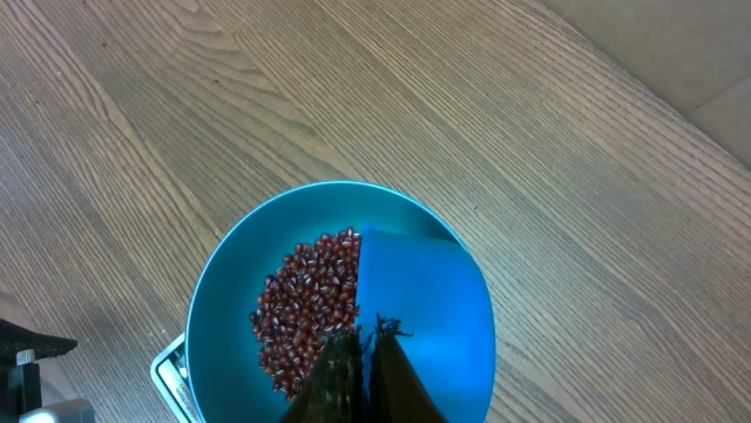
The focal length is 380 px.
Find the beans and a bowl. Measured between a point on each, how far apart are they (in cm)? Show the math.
Beans: at (308, 308), depth: about 25.5 cm
Bowl: at (223, 307), depth: about 23.3 cm
Gap across the image: about 4.9 cm
Depth gap = 25.5 - 23.3 = 2.2 cm
Distance = sqrt(gap across the image^2 + depth gap^2) = sqrt(4.9^2 + 2.2^2) = 5.4 cm
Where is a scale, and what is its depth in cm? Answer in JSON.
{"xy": [170, 370], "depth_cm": 28.3}
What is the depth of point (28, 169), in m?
0.342
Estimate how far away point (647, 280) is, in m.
0.304
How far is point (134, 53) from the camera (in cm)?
36.9
